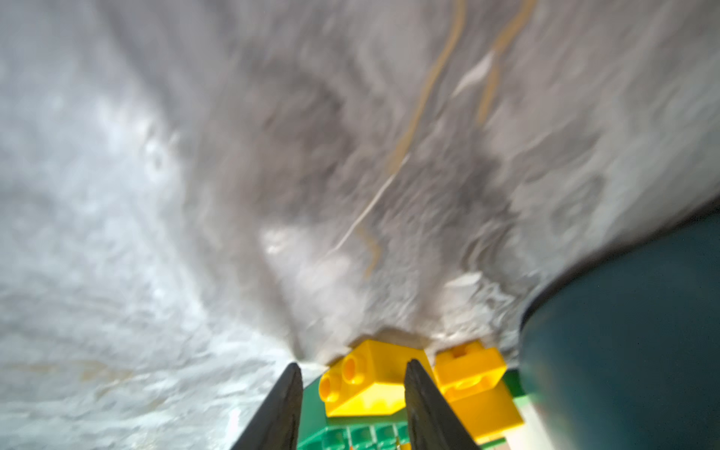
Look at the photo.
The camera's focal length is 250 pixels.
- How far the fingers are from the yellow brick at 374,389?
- Measured from the fingertips, the yellow brick at 374,389 is 0.009 metres away.
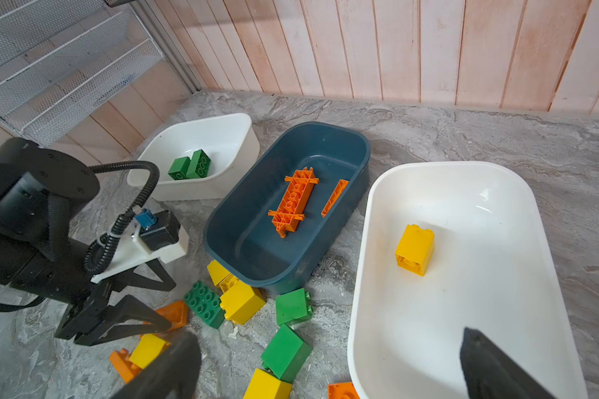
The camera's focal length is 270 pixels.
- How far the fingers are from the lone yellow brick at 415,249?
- Measured from the fingertips, the lone yellow brick at 415,249 is 0.227 metres away.
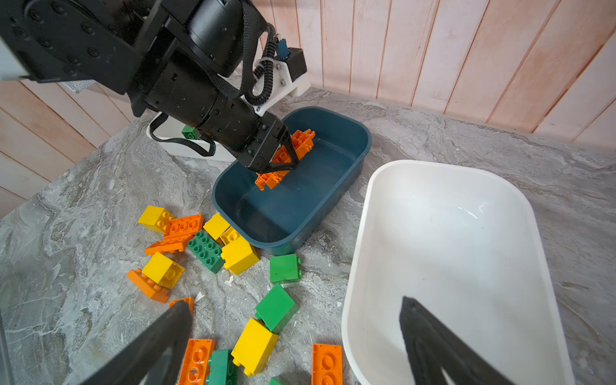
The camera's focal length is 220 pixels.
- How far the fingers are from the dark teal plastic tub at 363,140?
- Measured from the fingertips, the dark teal plastic tub at 363,140 is 0.302 metres away.
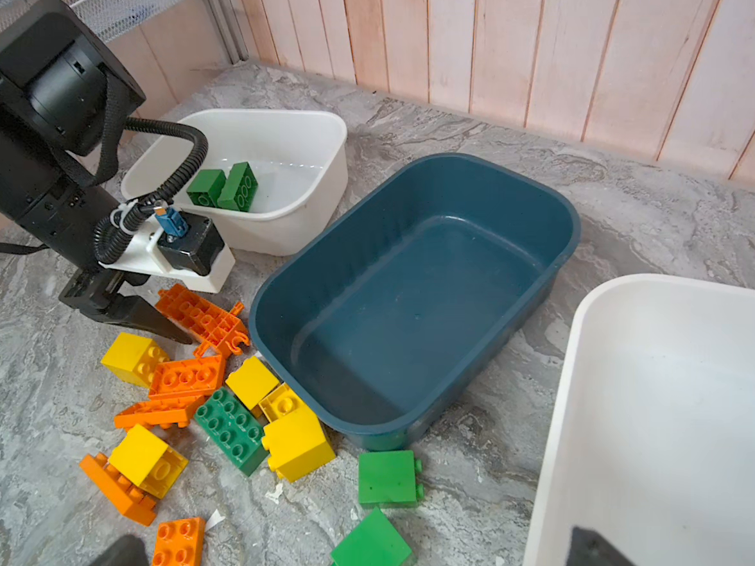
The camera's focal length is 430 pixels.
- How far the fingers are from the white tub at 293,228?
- Measured from the fingertips, the white tub at 293,228 is 0.346 metres away.
